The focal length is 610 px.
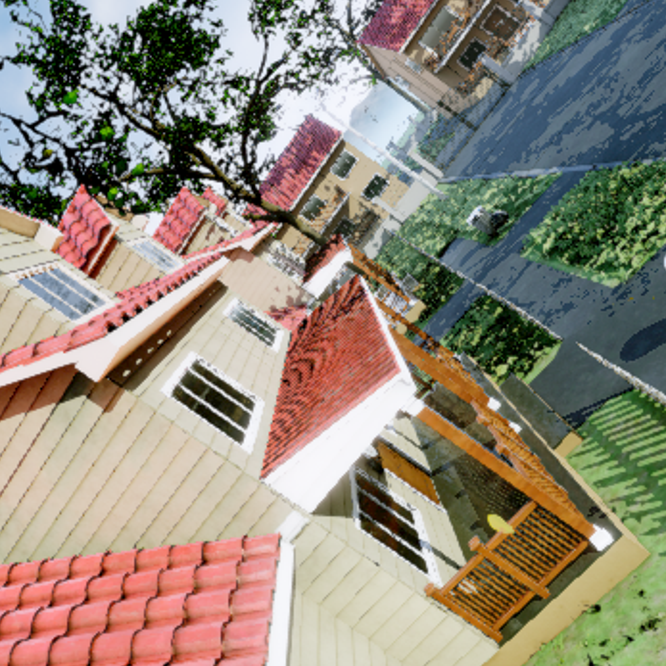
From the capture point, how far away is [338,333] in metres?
10.7

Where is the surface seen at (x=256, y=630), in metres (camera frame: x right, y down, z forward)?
(-0.73, 2.74, 5.46)

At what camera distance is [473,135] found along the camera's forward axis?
39.2m

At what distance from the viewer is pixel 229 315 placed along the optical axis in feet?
41.7

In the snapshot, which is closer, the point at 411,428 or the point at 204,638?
the point at 204,638

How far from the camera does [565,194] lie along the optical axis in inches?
698

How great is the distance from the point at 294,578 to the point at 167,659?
232 centimetres

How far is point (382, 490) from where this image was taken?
973 cm

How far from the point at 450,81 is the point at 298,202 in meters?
13.8

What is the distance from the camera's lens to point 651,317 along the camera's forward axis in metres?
10.7

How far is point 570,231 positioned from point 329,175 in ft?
117

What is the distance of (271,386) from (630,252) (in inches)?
282

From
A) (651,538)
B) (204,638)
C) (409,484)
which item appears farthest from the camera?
(409,484)

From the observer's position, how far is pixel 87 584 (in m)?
6.48

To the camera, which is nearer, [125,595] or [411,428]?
[125,595]

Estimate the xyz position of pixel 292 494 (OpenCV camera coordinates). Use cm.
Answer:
(-52, 191, 718)

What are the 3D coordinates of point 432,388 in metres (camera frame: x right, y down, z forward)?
(2.21, 1.36, 15.07)

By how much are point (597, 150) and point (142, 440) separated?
15.9m

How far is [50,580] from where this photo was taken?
6799 mm

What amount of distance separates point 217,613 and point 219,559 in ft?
3.26

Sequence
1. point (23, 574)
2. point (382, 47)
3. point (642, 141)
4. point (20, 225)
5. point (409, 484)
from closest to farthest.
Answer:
1. point (23, 574)
2. point (20, 225)
3. point (409, 484)
4. point (642, 141)
5. point (382, 47)

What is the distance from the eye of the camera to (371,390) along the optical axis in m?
6.90
